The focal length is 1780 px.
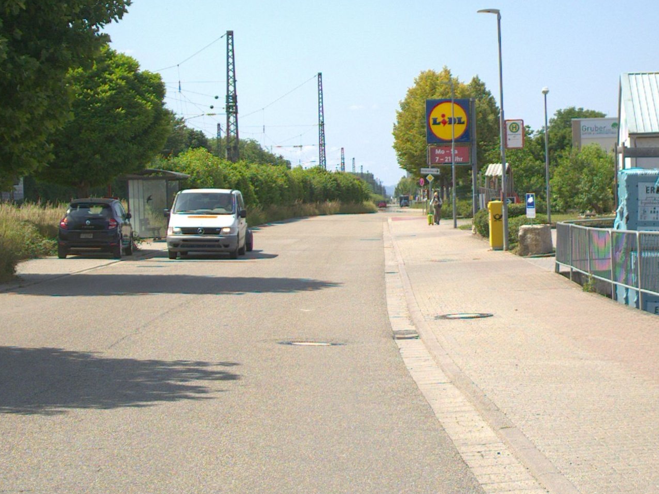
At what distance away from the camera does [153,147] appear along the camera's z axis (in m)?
50.3

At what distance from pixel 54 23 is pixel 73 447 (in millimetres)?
22713

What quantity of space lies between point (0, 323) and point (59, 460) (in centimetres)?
1248

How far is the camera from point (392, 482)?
9891mm

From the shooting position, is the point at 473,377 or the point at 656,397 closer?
the point at 656,397

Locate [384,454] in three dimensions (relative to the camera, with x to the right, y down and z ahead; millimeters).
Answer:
(340, 1281, 11018)

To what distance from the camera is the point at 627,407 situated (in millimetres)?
12897

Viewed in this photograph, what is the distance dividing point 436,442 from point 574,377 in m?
3.90

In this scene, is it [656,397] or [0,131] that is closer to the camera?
[656,397]

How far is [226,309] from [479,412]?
511 inches

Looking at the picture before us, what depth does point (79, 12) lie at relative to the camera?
32898mm

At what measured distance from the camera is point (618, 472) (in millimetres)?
10005

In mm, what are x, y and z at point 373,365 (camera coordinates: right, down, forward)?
(428, 1145, 17241)

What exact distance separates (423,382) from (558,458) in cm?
509

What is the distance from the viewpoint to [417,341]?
20.2 m

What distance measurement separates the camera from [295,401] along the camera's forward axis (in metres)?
14.1

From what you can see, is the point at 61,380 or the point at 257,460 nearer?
the point at 257,460

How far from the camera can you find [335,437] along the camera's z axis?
11768 millimetres

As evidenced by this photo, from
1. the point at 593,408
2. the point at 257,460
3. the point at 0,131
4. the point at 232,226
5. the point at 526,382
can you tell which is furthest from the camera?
the point at 232,226

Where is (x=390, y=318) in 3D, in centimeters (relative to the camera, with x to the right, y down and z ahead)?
(83, 97, 2427)

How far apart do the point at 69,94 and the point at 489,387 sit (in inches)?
890

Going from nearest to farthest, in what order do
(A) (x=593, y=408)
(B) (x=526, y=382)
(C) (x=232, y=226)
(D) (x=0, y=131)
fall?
(A) (x=593, y=408), (B) (x=526, y=382), (D) (x=0, y=131), (C) (x=232, y=226)

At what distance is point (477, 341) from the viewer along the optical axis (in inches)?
772
